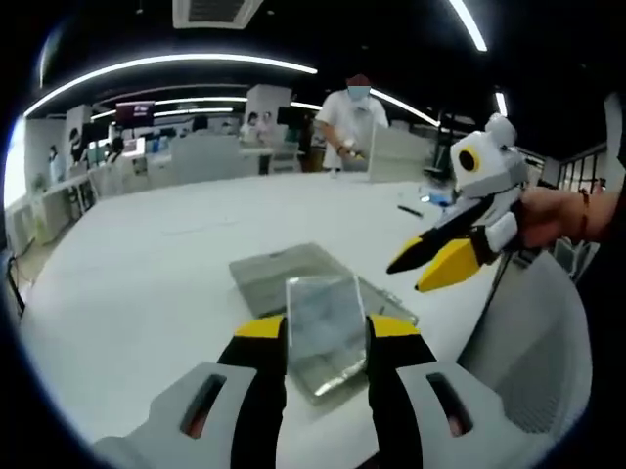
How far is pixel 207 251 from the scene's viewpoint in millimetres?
398

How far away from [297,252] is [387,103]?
5198 millimetres

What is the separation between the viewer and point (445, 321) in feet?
0.890

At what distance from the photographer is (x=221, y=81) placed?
348.5 cm

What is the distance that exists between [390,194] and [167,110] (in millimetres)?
5259

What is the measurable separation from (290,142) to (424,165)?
8.024 feet

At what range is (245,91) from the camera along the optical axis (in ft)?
12.991

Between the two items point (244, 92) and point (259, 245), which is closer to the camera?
point (259, 245)

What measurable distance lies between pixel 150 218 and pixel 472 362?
0.866m

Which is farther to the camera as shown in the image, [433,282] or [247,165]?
[247,165]

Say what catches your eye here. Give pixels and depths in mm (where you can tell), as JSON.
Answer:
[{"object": "person", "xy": [350, 117], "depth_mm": 1408}, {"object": "clear plastic divider", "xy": [326, 311]}]

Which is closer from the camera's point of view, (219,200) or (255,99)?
(219,200)

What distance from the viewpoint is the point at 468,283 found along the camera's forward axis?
365mm

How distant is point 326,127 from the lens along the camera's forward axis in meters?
1.448

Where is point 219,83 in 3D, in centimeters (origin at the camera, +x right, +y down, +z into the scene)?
(-234.5, -333.2, 348.9)

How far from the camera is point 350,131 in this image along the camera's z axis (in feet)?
4.722

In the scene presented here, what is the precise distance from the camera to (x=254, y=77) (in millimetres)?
3759

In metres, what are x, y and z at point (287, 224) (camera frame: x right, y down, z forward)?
(-0.095, -0.012, 0.566)
